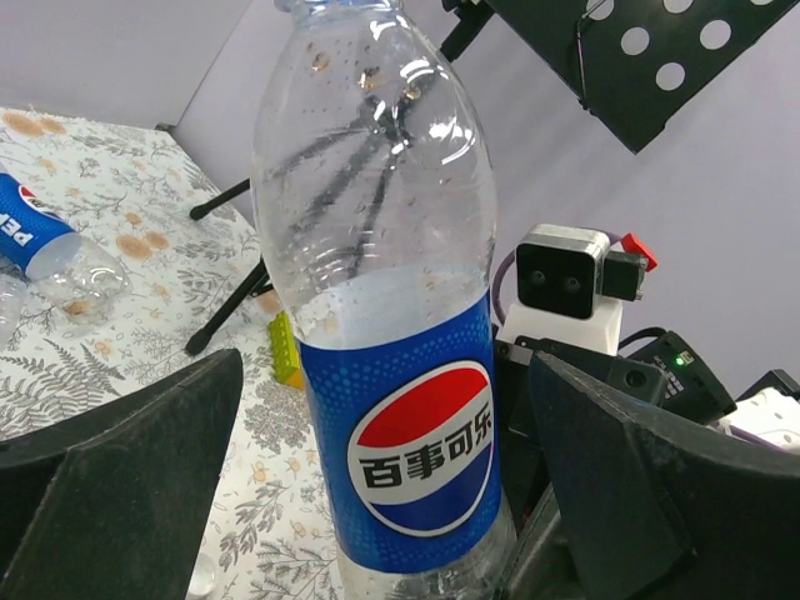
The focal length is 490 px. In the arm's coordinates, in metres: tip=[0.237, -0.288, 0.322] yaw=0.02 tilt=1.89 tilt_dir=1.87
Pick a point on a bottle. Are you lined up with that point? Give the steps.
Bottle: pixel (373, 184)
Where the gripper would land, going straight down: (385, 363)
Offset right in the image ≈ -0.038 m
Offset up in the image ≈ -0.008 m (measured in the arm's xy plane; from this camera angle, the point appears above the landing spot)
Image right, in the arm's axes = (cos(yaw), sin(yaw)) = (cos(0.02), sin(0.02)) = (1.000, 0.020)
Image up, in the arm's axes = (-sin(yaw), cos(yaw)) = (-0.020, 1.000)
Move = offset right * image right + offset up * image up = -0.038 * (1.000, 0.020) + (-0.008) * (-0.020, 1.000) = (-0.038, -0.009) m
Goal = tip + move = (0.237, -0.288) + (-0.038, -0.009) = (0.199, -0.297) m
Distance to move = sqrt((-0.038)^2 + (-0.009)^2) = 0.039 m
Lined up (within 0.02 m)? 0.039 >= 0.02, so no
